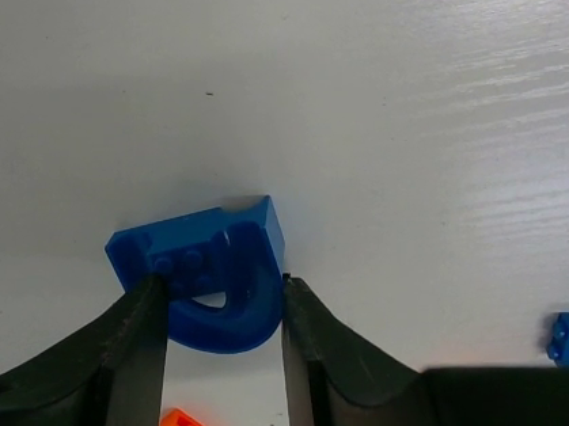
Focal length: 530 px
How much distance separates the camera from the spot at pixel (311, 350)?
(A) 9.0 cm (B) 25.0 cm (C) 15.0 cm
(A)
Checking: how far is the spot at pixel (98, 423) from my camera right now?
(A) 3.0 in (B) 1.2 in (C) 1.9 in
(A)
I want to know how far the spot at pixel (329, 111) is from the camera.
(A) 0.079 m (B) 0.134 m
(B)
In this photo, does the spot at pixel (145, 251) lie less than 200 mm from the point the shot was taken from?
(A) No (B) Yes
(B)
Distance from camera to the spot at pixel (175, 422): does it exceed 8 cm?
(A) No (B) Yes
(B)
